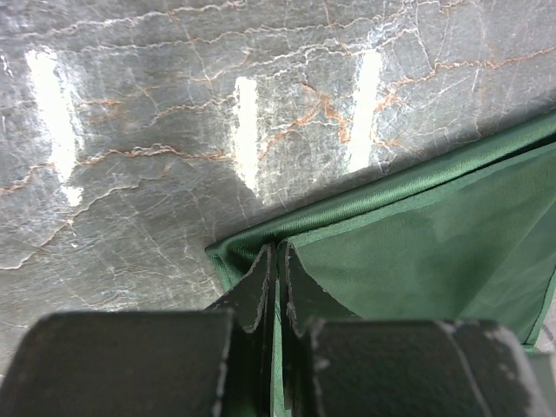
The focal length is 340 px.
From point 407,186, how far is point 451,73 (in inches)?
2.06

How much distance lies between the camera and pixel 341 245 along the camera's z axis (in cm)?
17.0

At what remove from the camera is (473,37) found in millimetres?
144

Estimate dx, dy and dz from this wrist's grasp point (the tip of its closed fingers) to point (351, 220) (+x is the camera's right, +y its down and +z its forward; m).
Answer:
(0.033, -0.014, 0.007)

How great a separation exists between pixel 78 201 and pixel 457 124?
165 millimetres

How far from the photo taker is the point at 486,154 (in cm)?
16.6

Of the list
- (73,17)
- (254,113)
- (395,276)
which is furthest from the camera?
(395,276)

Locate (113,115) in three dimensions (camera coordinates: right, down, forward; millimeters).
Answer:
(-54, -30, 107)

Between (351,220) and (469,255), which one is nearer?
(351,220)

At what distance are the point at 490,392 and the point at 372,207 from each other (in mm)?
131

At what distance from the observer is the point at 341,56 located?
0.126 metres

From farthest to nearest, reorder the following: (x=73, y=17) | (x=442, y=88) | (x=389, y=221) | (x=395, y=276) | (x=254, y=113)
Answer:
(x=395, y=276) → (x=389, y=221) → (x=442, y=88) → (x=254, y=113) → (x=73, y=17)

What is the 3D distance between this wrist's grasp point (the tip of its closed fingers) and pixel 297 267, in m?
0.033

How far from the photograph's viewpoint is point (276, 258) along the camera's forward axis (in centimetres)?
13.2

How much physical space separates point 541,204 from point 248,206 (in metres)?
0.190

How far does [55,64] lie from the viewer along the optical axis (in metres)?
0.096

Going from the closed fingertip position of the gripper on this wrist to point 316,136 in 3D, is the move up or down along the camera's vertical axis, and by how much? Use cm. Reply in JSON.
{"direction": "up", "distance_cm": 4.8}

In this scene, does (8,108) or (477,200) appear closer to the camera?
(8,108)

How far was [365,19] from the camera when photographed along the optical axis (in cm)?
12.3

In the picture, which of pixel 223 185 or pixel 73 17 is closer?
pixel 73 17

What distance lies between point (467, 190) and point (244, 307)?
0.495 feet

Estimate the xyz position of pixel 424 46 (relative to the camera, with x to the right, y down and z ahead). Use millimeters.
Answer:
(57, -66, 137)

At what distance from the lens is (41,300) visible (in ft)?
0.412

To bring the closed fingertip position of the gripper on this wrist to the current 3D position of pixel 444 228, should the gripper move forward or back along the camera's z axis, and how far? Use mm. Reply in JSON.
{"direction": "forward", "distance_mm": 43}

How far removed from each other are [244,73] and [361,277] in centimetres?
12.7

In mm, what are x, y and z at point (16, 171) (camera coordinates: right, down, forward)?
(-83, -12, 105)

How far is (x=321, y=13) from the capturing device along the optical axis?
117 mm
